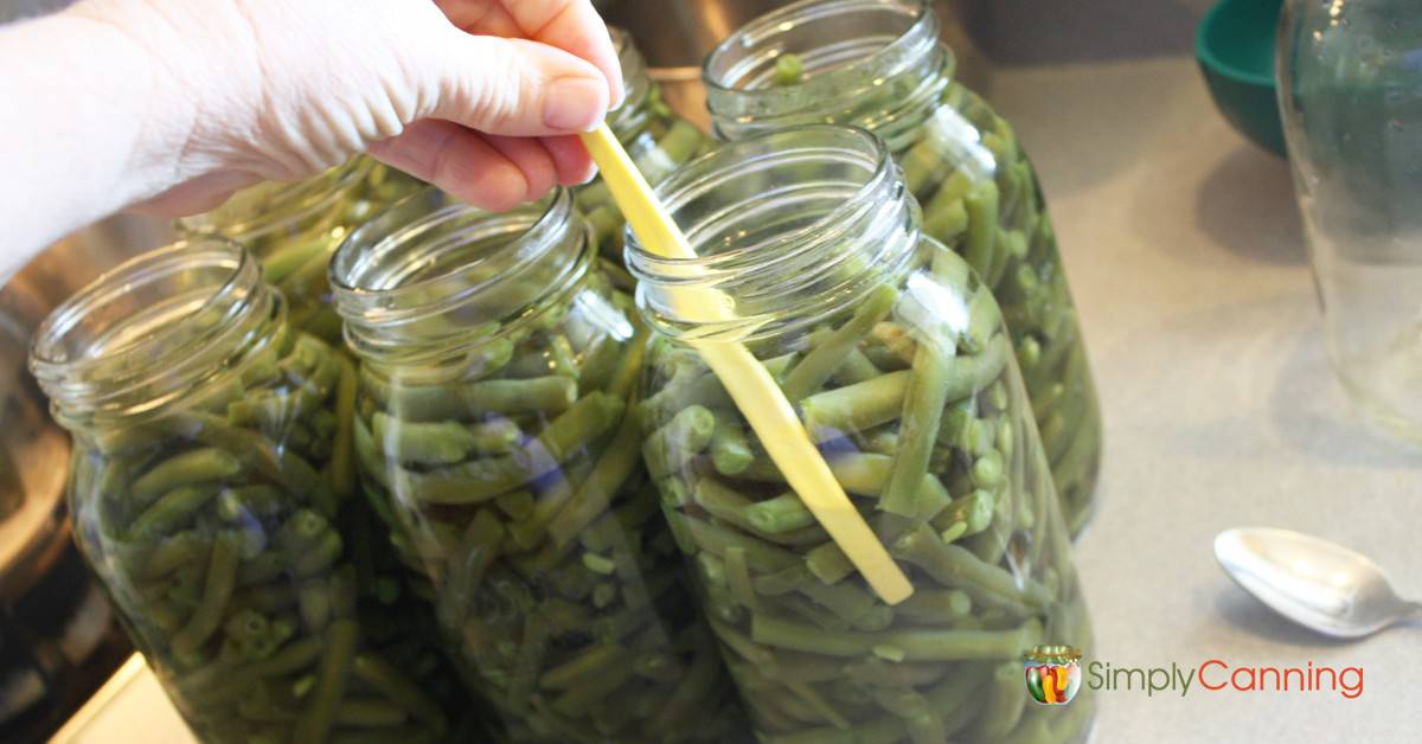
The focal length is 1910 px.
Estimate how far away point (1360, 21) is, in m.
0.519
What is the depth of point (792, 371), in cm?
45.6
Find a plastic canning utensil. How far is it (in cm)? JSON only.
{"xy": [753, 380], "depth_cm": 45.2}
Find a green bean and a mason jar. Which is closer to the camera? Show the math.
Green bean: pixel (890, 637), depth ~ 46.8 cm
Mason jar: pixel (642, 147), depth ~ 57.7 cm
Depths: 46.8 < 57.7
Answer: green bean
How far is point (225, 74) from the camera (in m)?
0.398
